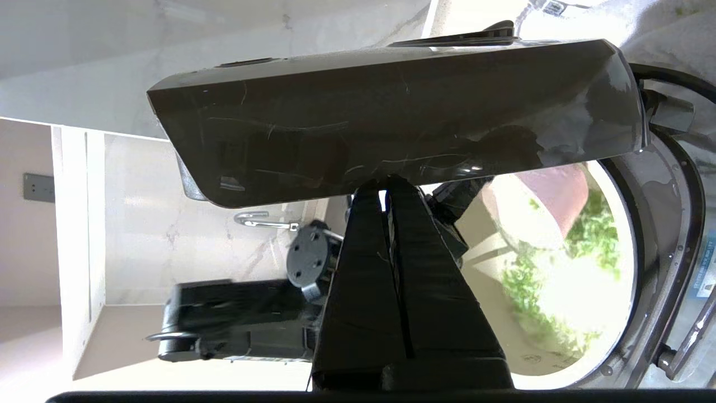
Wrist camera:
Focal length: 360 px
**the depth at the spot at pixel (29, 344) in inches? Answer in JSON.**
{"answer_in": 47.2}

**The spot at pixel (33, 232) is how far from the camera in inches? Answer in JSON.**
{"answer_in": 48.0}

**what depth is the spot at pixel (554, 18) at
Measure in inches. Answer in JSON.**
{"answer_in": 18.1}

